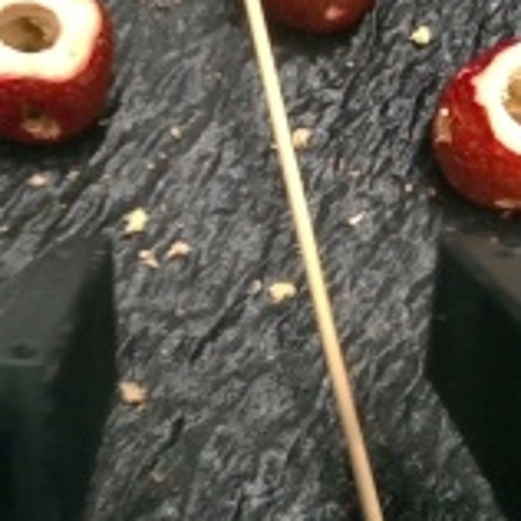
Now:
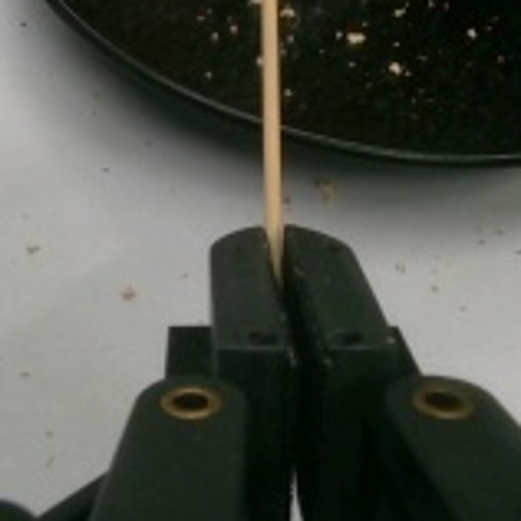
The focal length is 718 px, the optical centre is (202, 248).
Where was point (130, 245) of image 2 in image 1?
out of view
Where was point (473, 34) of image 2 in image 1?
hidden
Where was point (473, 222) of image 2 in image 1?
out of view
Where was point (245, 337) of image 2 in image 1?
on the gripper
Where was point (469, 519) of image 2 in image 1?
on the gripper
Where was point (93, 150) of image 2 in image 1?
out of view
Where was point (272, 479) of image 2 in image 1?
on the gripper
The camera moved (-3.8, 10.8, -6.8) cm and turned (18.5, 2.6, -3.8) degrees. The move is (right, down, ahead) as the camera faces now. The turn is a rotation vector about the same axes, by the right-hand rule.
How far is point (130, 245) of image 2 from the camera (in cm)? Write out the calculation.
Same point in image 1: out of view, so can't triangulate
Depth by eye ~ 16.2 cm
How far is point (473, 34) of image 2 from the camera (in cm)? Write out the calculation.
Same point in image 1: hidden, so can't triangulate
Depth by eye ~ 20.3 cm
